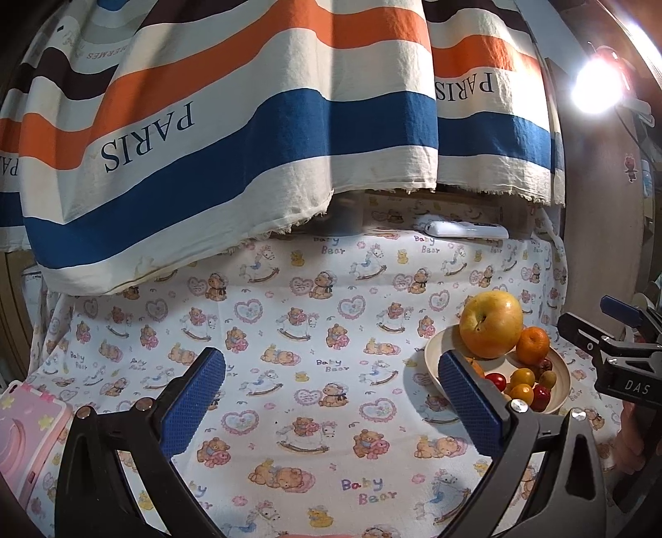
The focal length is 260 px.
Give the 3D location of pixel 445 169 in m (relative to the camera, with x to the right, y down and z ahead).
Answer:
(0.181, -0.167, 0.344)

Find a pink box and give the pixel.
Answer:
(25, 422)

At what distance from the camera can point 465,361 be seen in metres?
0.089

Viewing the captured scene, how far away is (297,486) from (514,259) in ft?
1.463

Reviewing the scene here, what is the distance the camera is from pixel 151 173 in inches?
7.92

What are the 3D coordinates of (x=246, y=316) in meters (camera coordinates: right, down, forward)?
(-0.105, 0.050, 0.306)

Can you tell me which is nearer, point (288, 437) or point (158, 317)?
point (288, 437)

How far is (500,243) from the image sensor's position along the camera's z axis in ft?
1.121

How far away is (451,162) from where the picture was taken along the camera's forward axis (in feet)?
1.115

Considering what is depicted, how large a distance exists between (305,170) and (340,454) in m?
0.228

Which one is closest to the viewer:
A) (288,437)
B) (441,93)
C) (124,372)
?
(288,437)

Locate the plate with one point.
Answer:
[561, 383]

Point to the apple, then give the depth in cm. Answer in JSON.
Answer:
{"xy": [490, 323], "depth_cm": 24.6}

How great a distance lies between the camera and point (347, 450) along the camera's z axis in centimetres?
17.3

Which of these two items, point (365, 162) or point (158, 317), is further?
point (158, 317)

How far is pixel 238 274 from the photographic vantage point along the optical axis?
0.288 meters

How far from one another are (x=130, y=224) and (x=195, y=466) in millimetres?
240

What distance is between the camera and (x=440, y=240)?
322 mm

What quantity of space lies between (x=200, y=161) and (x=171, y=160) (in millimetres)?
35

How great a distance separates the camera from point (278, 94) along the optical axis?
0.165 m
